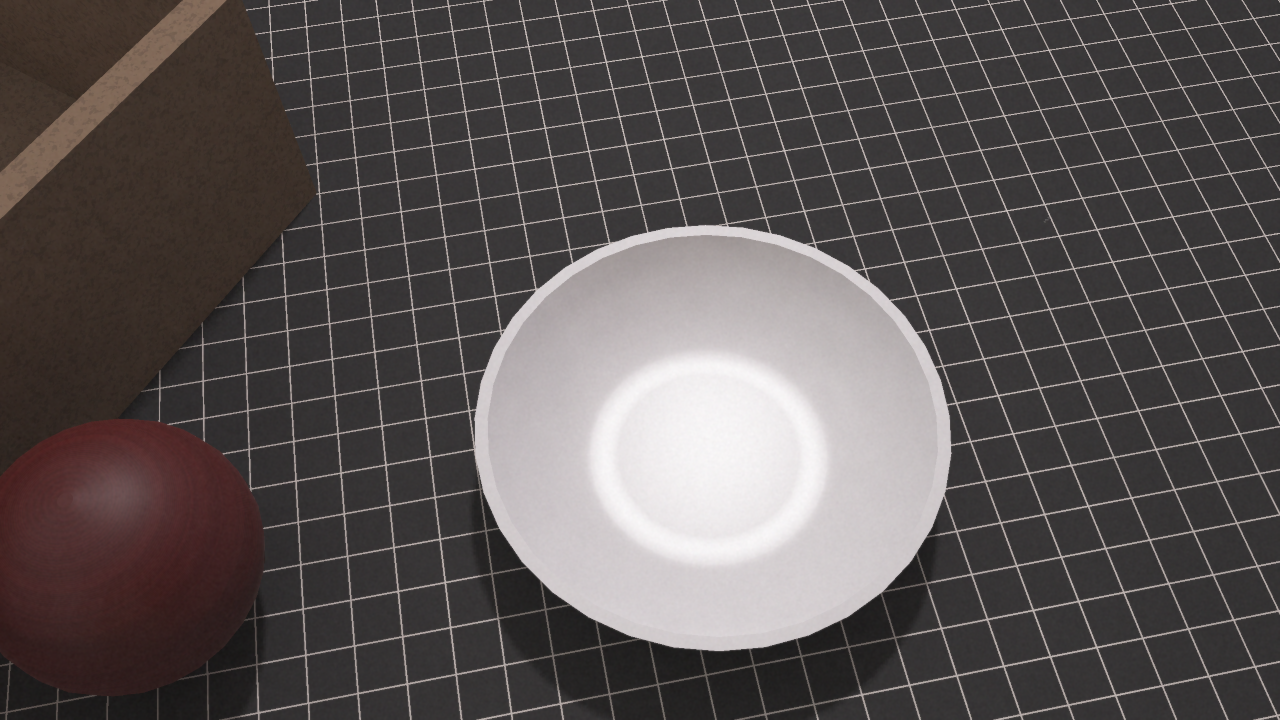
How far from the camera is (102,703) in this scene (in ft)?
0.884

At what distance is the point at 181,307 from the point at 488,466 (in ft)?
0.322

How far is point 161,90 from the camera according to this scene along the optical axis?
0.269 metres

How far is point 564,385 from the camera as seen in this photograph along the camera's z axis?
0.982 ft

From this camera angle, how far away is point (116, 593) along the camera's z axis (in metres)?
0.230

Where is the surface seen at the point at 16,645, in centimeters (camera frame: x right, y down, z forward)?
(-12.0, 5.5, 23.3)

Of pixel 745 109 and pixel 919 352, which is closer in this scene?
pixel 919 352

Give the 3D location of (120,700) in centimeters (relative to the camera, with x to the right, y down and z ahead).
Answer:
(-11.6, 7.6, 27.0)

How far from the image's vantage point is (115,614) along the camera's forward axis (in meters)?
0.230

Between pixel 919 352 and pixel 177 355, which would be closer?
pixel 919 352

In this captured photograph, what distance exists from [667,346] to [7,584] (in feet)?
0.515

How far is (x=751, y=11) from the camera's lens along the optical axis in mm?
375

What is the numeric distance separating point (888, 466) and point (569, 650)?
3.37 inches

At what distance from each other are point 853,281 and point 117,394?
0.185 meters

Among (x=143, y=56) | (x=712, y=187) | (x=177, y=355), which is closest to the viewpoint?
(x=143, y=56)

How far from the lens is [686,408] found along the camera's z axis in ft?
0.987

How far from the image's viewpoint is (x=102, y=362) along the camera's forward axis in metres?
0.291
